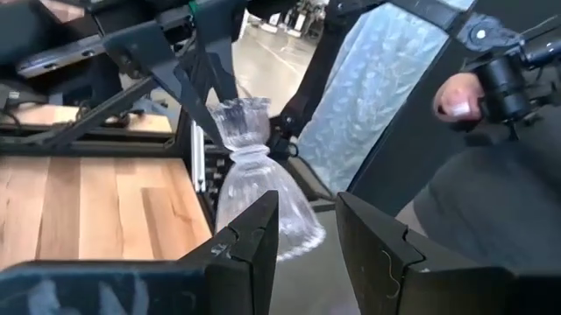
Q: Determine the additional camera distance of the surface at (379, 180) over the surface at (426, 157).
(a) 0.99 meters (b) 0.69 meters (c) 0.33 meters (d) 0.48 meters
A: c
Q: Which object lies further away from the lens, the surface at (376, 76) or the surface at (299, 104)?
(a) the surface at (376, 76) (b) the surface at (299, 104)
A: a
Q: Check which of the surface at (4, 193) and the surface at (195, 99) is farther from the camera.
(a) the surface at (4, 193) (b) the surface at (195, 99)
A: a
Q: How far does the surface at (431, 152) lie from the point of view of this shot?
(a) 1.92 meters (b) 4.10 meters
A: a
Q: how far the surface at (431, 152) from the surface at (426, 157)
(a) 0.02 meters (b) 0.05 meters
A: b
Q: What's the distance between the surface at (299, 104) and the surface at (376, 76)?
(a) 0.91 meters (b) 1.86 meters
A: b
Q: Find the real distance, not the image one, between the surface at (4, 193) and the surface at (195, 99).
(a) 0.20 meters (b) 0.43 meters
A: b
